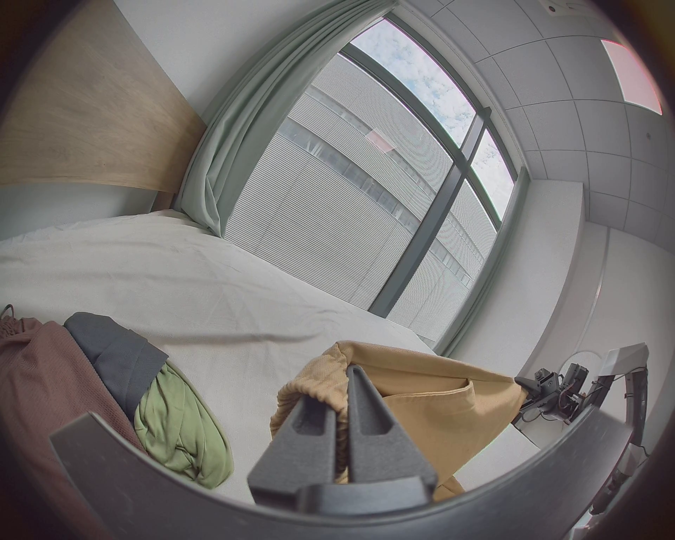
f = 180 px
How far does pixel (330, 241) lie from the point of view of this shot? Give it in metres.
Approximately 1.224 metres
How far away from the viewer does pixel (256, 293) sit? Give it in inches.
Approximately 23.1 inches
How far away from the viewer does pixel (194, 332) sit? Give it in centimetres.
Approximately 27.5 centimetres
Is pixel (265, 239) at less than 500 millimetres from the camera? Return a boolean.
False
